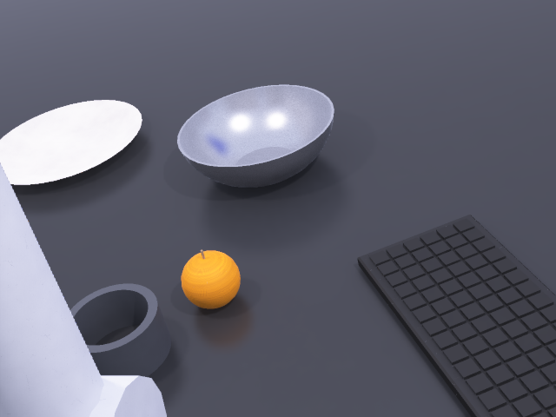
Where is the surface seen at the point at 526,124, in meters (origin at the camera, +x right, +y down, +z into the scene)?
(0.305, -0.103, 0.978)

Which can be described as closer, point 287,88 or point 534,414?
point 534,414

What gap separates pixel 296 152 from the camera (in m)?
0.912

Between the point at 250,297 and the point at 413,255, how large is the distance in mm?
169

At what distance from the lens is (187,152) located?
994 mm

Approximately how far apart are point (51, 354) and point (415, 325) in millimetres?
349

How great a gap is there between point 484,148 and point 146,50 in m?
0.709

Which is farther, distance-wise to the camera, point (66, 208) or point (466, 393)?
point (66, 208)

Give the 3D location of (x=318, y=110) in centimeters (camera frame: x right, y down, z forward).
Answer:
(5.2, -12.5, 102.4)

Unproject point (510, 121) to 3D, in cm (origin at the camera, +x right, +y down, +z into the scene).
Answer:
(28.9, -10.8, 99.2)

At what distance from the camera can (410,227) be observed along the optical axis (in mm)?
858

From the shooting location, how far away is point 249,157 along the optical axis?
3.408 feet

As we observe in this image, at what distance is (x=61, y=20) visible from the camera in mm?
1665

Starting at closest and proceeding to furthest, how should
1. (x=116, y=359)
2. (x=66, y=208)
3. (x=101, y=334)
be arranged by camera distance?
(x=116, y=359) → (x=101, y=334) → (x=66, y=208)

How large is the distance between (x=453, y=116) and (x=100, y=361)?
0.554m

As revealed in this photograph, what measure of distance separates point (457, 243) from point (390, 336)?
0.418ft

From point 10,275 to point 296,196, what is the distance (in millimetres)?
532

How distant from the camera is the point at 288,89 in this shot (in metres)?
1.052

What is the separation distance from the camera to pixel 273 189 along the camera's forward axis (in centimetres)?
97.2

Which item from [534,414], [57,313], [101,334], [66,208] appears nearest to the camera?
[57,313]

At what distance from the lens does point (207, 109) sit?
105.0 cm

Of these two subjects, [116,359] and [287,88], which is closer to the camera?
[116,359]

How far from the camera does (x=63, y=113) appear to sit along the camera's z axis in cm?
123.3
